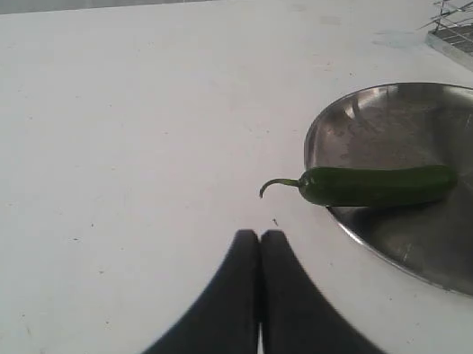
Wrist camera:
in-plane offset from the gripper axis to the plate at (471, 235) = Right: 15.3 centimeters, down: 10.1 centimeters
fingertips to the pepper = 22.0 centimeters
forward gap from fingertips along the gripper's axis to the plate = 17.4 centimeters
